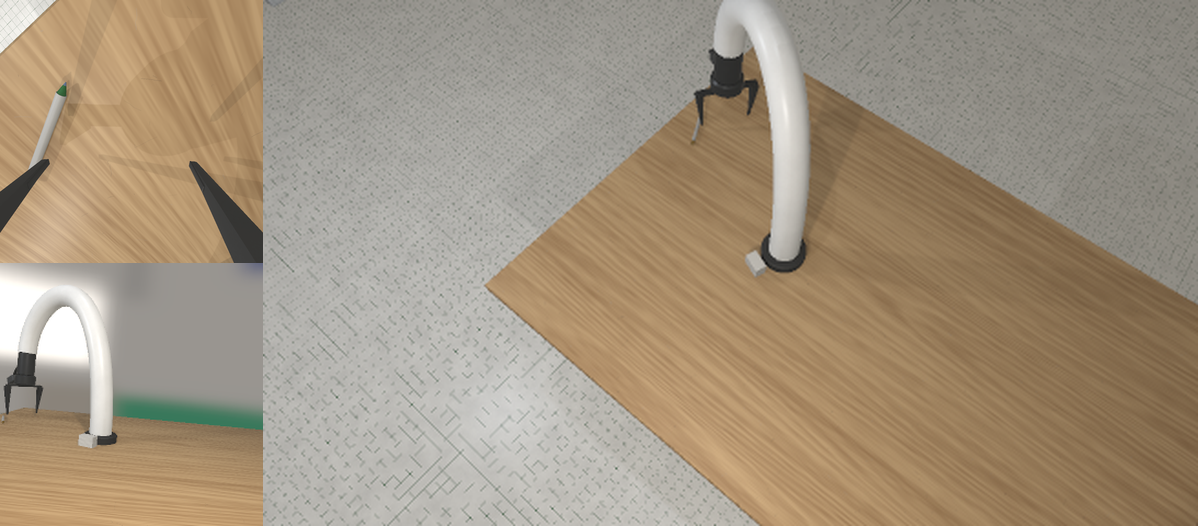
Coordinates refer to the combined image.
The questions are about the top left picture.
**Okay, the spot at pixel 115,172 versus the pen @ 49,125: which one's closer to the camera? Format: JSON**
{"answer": "pen @ 49,125"}

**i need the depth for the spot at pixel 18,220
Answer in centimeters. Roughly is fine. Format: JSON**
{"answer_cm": 18}

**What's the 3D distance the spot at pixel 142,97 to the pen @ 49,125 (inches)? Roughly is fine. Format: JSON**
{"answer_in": 3}

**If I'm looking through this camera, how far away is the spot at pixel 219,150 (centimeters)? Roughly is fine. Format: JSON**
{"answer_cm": 13}

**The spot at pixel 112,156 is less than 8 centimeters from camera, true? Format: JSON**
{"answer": false}

